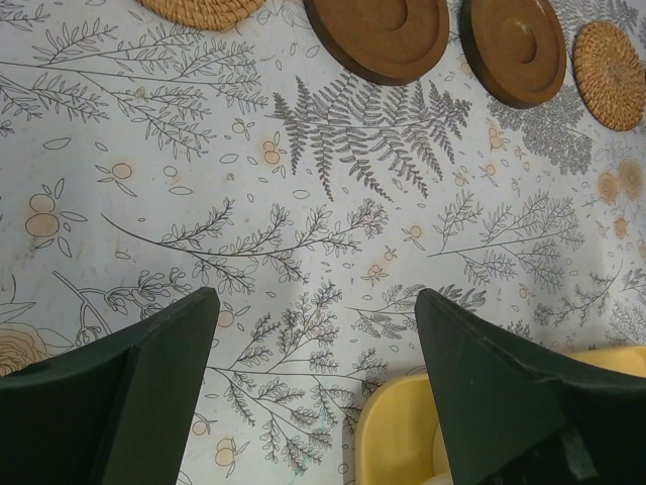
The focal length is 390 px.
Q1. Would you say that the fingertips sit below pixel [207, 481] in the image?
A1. No.

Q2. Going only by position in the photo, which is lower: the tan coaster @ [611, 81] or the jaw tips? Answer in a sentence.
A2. The jaw tips are lower in the photo.

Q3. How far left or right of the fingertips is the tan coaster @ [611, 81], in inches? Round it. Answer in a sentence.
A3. Lining my fingers up with the tan coaster @ [611, 81] takes a sideways move of 11 in right.

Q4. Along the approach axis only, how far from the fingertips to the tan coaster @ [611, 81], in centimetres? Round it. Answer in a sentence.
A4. Projected onto the approach axis, the distance from the fingertips to the tan coaster @ [611, 81] comes to 27 cm.

